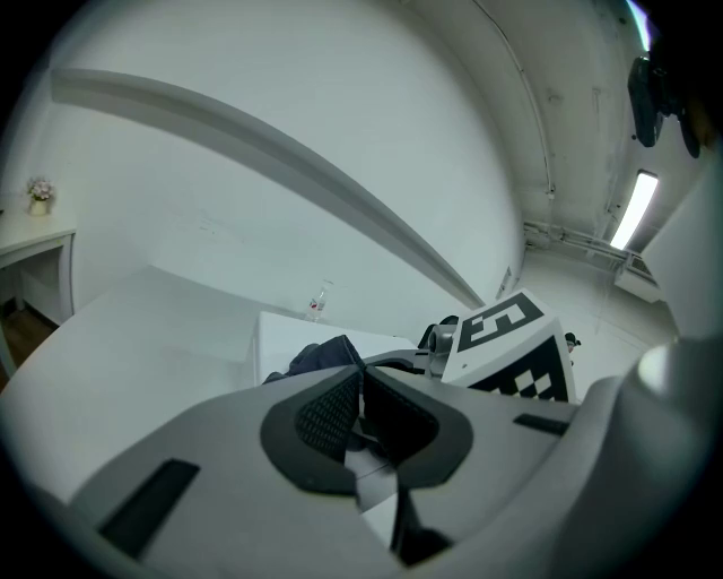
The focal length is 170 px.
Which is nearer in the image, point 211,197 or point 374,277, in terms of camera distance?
point 211,197

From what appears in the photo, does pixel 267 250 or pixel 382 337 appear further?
pixel 267 250

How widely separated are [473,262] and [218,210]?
6.640ft

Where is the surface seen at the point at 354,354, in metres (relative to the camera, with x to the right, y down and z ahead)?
(-0.006, 0.063, 0.153)

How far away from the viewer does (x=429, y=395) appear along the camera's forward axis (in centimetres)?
6.8

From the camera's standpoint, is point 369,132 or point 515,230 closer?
point 369,132

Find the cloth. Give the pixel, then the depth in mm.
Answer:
(321,355), 153 mm

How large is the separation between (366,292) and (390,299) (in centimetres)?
23.8

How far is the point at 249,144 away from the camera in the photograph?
53.0 cm

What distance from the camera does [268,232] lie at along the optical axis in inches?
28.51

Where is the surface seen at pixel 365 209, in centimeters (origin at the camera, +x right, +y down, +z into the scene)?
(2.7, -44.6, 92.6)

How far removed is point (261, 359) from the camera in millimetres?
181

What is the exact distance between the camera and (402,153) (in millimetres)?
749

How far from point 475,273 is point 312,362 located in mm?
1974

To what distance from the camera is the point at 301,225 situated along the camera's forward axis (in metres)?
0.790

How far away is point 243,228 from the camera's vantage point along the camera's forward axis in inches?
26.03

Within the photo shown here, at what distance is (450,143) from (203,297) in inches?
65.53

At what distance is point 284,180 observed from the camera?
67.2 centimetres
